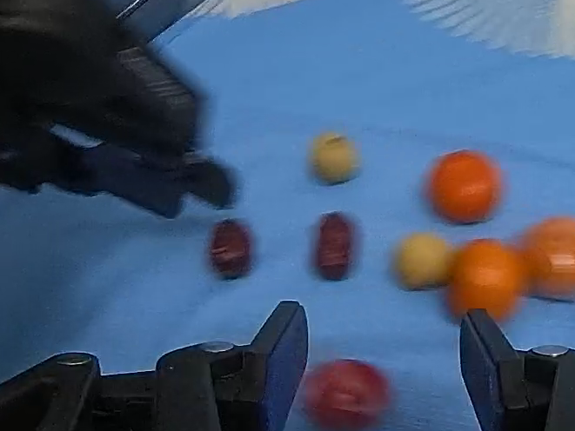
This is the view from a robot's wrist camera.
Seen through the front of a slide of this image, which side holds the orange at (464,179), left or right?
Right
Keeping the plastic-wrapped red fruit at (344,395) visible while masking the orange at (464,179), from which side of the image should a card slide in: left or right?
Right
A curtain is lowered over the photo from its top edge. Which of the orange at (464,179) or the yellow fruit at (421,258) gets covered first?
The orange
